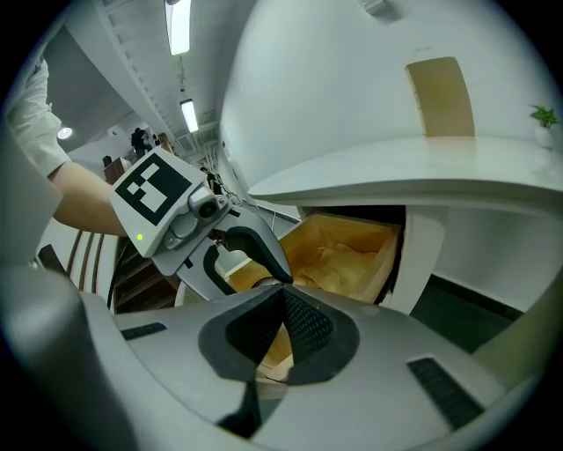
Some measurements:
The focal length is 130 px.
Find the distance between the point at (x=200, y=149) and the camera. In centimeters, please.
391.3 cm

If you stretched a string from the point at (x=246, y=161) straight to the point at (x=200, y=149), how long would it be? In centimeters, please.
313.8 cm

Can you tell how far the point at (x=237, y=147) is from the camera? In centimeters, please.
231.8 cm

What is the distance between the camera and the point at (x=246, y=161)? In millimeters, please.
2303 mm

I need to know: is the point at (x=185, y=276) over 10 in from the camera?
no

